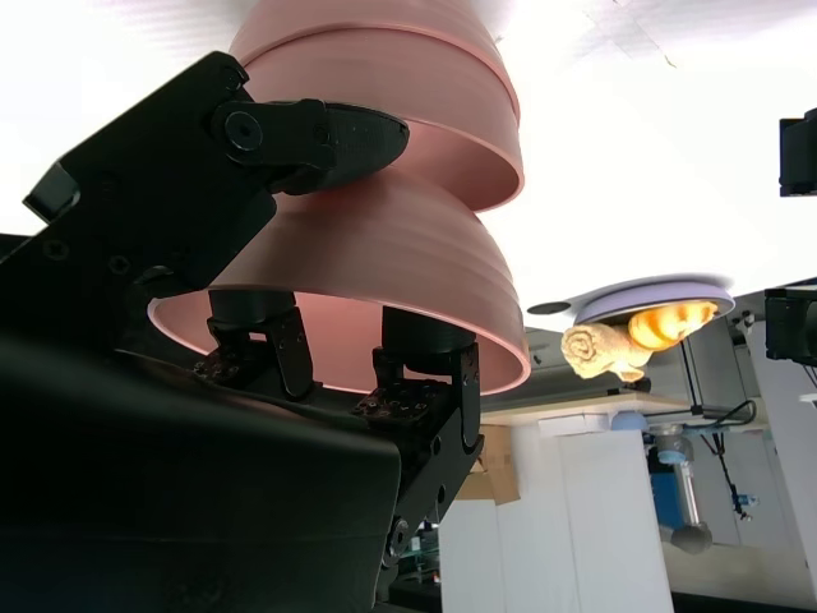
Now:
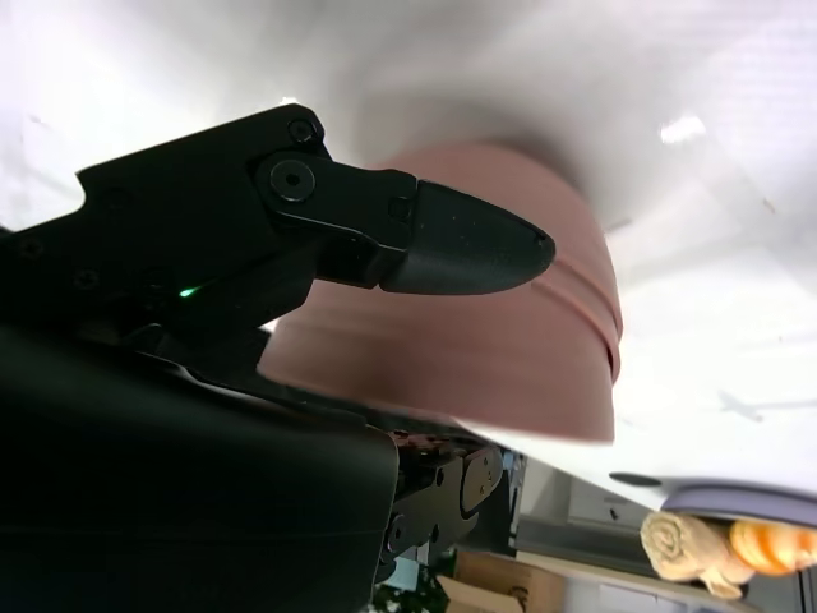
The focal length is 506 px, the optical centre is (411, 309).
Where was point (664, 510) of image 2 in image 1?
[576, 324]
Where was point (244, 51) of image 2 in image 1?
out of view
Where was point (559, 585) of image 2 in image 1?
[505, 432]
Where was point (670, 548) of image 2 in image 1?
[586, 352]
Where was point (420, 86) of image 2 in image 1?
out of view
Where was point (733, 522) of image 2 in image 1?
[629, 318]
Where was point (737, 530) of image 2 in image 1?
[633, 323]
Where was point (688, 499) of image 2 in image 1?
[593, 310]
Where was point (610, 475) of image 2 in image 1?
[529, 311]
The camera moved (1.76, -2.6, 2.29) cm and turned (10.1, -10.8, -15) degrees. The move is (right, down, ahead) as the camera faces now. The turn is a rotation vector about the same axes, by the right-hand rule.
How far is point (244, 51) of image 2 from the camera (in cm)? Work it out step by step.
Same point in image 1: out of view, so can't triangulate
Estimated depth ≈ 18.4 cm
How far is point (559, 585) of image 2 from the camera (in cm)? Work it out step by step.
Same point in image 1: (505, 432)
Lens distortion: small
With the camera's turn undone = (505, 432) rotated by (-10.1, 10.8, 15) degrees = (565, 577)
Shift in y = 577 − 585 = -8 px, too small to triangulate
Estimated depth ≈ 190.3 cm
